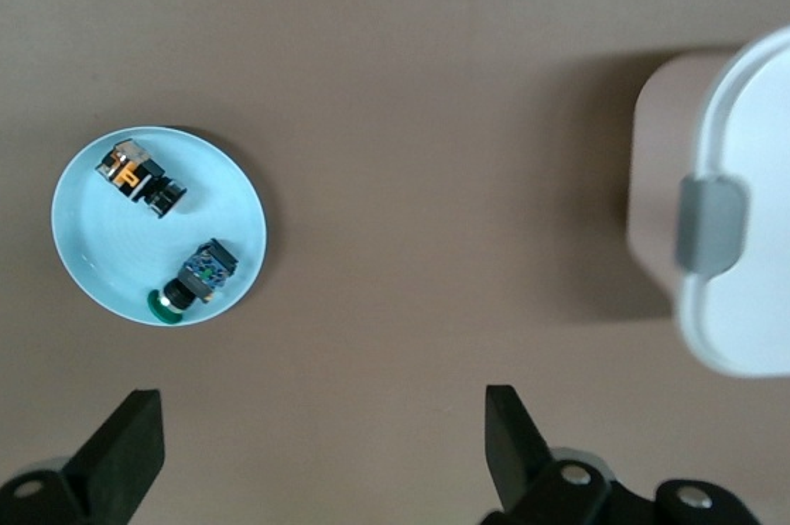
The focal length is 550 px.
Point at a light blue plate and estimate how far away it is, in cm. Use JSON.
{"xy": [120, 250], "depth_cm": 49.4}
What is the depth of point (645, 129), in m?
0.441
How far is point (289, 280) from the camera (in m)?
0.513
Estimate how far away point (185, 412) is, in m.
0.549
